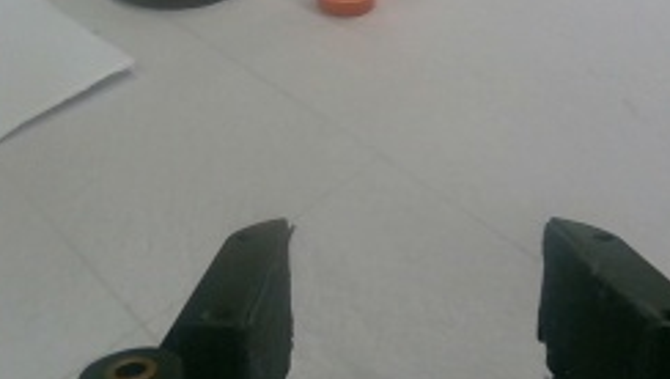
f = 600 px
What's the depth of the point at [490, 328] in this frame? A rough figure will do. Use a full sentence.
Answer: Measured from the camera, the point at [490, 328] is 15 cm away.
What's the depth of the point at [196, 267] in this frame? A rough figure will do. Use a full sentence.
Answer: Measured from the camera, the point at [196, 267] is 17 cm away.
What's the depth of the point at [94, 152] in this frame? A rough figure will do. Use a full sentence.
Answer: Measured from the camera, the point at [94, 152] is 20 cm away.
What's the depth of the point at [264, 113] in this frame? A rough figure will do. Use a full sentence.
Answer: Measured from the camera, the point at [264, 113] is 22 cm away.
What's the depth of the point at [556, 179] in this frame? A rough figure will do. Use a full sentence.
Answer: Measured from the camera, the point at [556, 179] is 19 cm away.
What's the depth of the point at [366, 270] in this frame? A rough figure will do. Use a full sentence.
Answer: Measured from the camera, the point at [366, 270] is 17 cm away.
